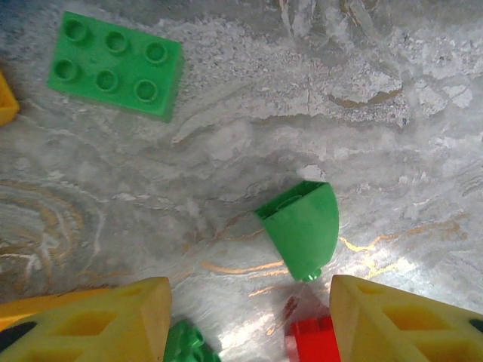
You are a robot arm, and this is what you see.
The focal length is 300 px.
In standard pixel coordinates, does the small green lego at (186,346) have a smaller x-coordinate than the small green plastic brick at (106,62)?
no

Copying the photo's arrangement of the small green plastic brick at (106,62) and the small green lego at (186,346) onto a shelf, which side would the small green plastic brick at (106,62) occupy, left or right?
left

